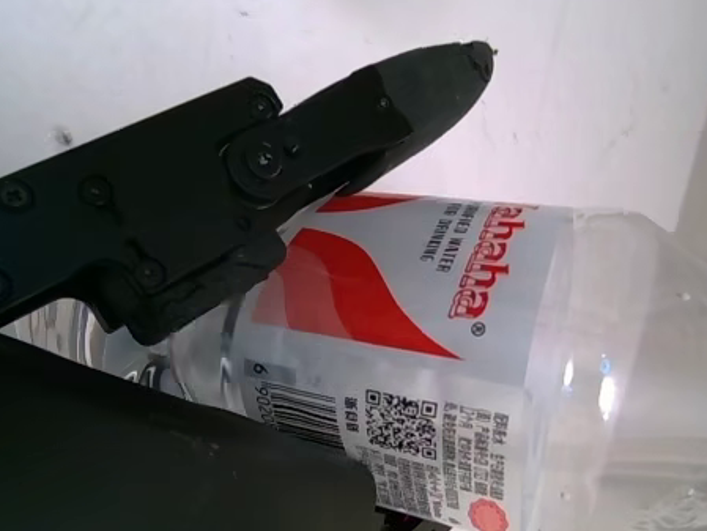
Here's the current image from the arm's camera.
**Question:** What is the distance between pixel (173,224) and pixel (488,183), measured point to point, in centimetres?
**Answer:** approx. 26.4 cm

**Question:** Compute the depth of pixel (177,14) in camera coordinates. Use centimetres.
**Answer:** approx. 17.6 cm

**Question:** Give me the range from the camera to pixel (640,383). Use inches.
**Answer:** approx. 3.3 in

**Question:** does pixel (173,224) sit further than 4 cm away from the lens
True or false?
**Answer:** true

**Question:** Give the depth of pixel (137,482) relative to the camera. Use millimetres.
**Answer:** approx. 59 mm

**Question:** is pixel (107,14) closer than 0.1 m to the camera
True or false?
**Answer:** false

